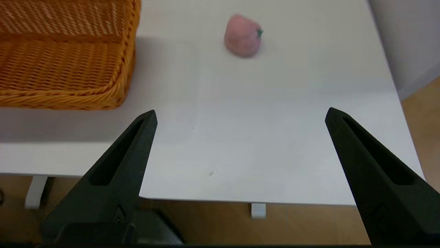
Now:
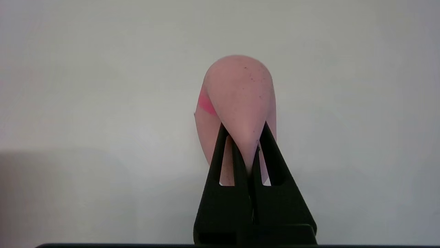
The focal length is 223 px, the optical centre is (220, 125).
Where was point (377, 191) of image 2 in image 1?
[307, 65]
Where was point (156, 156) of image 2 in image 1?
[207, 43]
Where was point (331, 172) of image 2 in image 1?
[285, 56]
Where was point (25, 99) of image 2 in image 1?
[154, 20]
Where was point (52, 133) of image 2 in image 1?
[164, 32]
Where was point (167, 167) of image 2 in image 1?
[211, 47]
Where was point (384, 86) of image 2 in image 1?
[315, 28]
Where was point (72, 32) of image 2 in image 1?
[174, 0]
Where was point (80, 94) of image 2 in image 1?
[176, 20]
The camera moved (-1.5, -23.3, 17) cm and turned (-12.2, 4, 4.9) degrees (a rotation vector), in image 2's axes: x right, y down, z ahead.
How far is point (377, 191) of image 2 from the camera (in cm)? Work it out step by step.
Same point in image 1: (307, 65)
Lens distortion: small
Corrected for the turn = (307, 65) rotated by (12.2, -4, -4.9) degrees = (288, 5)
Disparity in y = 5 - 191 = -186 px
Pixels from centre = 5 - 125 = -120 px
Depth = (focal length * move down - pixels from centre * move ahead) / disparity = (223 * (-23.3) - (-120) * 17) / (-186) = (-5195.9 - (-2040)) / (-186) = -3155.9 / (-186) = 17.0 cm
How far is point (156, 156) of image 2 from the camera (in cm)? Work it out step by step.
Same point in image 1: (207, 43)
Lens distortion: small
Corrected for the turn = (207, 43) rotated by (12.2, -4, -4.9) degrees = (179, -15)
Disparity in y = -15 - 156 = -171 px
Pixels from centre = -15 - 125 = -140 px
Depth = (focal length * move down - pixels from centre * move ahead) / disparity = (223 * (-23.3) - (-140) * 17) / (-171) = (-5195.9 - (-2380)) / (-171) = -2815.9 / (-171) = 16.5 cm
